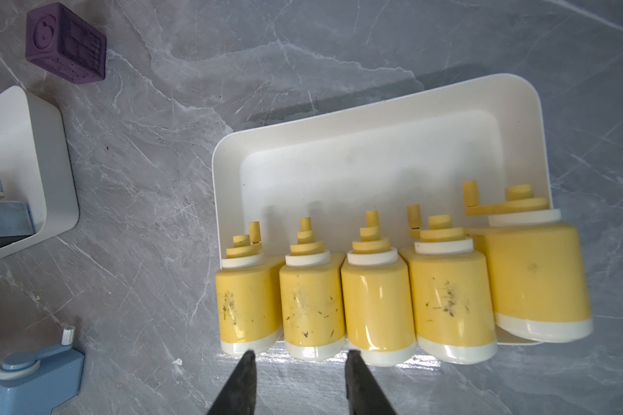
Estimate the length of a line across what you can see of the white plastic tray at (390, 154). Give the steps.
Real size ≈ 27.2 cm
Edge pixels: (216, 212), (544, 139)
Apparent size = √((544 − 216)² + (212 − 139)²) = 336 px
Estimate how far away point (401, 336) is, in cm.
16.5
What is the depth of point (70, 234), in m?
0.357
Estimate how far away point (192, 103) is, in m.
0.307
